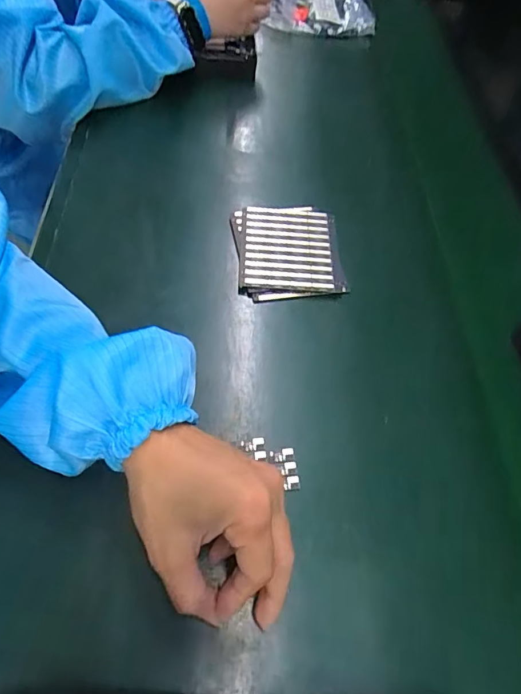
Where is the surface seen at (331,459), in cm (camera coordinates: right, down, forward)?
(5.1, 8.2, 32.8)

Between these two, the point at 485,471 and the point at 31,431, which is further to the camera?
the point at 485,471

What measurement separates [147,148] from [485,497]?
47.0 centimetres

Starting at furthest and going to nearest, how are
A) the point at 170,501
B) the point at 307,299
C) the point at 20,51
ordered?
the point at 20,51 > the point at 307,299 > the point at 170,501

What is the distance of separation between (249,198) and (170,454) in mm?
299

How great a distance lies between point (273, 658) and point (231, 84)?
0.60m

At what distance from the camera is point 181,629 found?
0.878 feet

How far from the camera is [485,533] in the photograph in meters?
0.32

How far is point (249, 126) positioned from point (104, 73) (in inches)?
6.52

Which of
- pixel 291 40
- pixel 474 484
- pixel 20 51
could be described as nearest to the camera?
pixel 474 484

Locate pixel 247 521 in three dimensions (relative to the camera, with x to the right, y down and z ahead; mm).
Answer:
(-7, 86, 219)

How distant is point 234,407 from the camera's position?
0.34m

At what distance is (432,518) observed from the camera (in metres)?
0.32

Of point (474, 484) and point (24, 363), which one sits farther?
point (474, 484)

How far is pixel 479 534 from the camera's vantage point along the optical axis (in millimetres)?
315

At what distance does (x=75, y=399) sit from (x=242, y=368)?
144mm

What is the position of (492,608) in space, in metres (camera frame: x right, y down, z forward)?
(0.147, 0.167, 0.289)

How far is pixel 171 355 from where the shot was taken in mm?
270

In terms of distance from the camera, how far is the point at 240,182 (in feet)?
1.56

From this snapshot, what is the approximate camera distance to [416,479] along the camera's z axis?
1.081 feet

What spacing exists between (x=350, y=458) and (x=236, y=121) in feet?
1.36

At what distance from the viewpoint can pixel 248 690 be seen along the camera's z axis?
253 millimetres

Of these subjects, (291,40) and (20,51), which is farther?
(291,40)
